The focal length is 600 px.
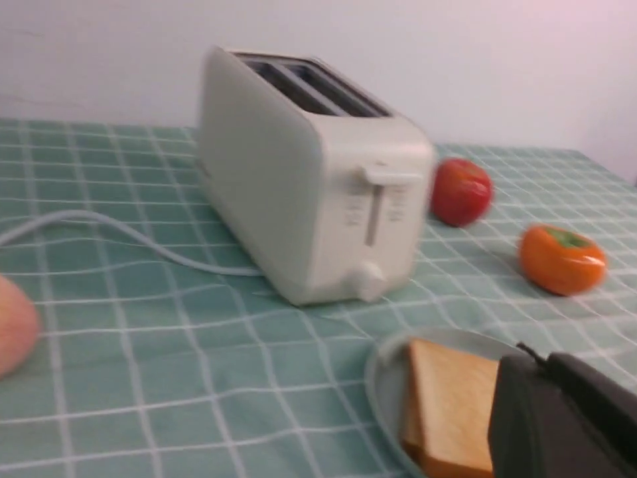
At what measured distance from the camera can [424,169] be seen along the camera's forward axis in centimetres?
48.4

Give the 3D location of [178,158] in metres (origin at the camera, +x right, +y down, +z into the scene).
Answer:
(-0.169, -0.097, 0.720)

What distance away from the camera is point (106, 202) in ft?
1.951

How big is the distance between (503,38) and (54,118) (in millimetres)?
674

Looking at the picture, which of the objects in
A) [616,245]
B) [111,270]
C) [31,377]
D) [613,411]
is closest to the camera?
[613,411]

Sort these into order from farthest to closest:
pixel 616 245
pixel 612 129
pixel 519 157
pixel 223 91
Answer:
pixel 612 129, pixel 519 157, pixel 616 245, pixel 223 91

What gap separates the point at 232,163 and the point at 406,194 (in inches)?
6.46

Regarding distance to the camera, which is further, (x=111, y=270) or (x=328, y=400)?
(x=111, y=270)

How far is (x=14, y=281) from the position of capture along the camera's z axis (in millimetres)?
461

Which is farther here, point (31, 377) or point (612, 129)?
point (612, 129)

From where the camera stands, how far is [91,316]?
449 millimetres

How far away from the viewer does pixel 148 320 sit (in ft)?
1.514

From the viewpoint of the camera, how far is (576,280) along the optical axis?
0.631 metres

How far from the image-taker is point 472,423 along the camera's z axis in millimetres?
400

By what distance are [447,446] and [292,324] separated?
165 millimetres

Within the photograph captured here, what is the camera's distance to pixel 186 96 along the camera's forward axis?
2.601 feet

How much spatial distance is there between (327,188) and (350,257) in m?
0.073

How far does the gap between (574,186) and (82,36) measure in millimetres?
759

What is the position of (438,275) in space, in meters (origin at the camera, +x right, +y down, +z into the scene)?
(0.124, 0.038, 0.623)

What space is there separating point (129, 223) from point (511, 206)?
528 mm

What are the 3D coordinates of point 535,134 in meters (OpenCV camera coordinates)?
(0.394, -0.190, 1.105)

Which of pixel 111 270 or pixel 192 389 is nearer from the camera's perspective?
pixel 192 389

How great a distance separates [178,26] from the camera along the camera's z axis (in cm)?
74.2
